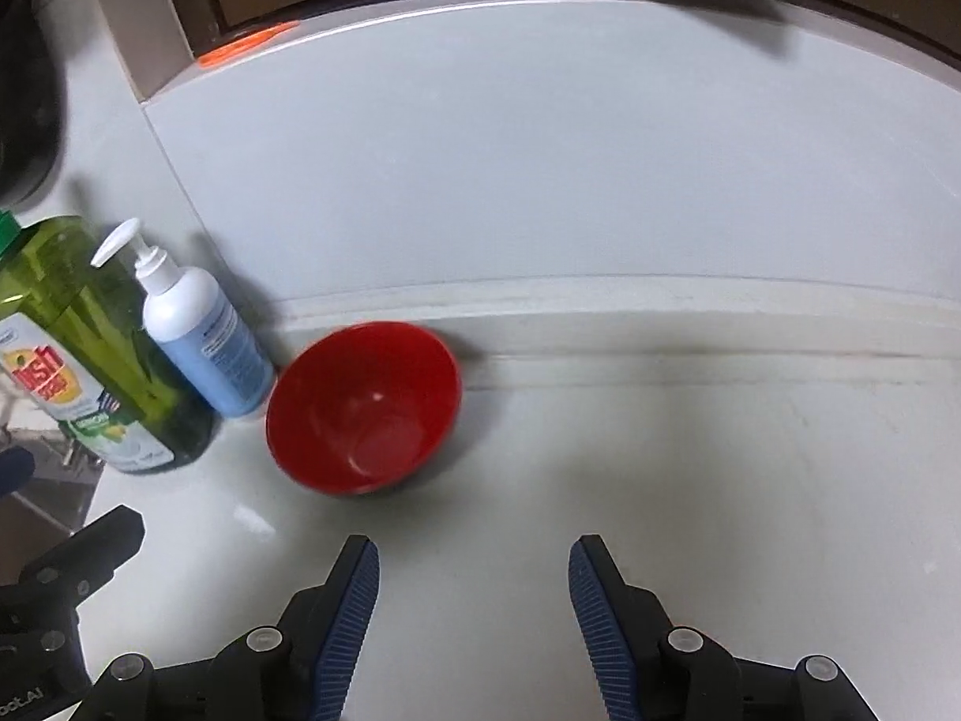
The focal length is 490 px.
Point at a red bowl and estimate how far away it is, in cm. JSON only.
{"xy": [362, 408], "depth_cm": 31.9}
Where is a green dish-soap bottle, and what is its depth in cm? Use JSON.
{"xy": [60, 323], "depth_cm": 20.7}
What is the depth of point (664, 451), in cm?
29.6
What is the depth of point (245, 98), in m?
0.208
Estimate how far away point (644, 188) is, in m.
0.249
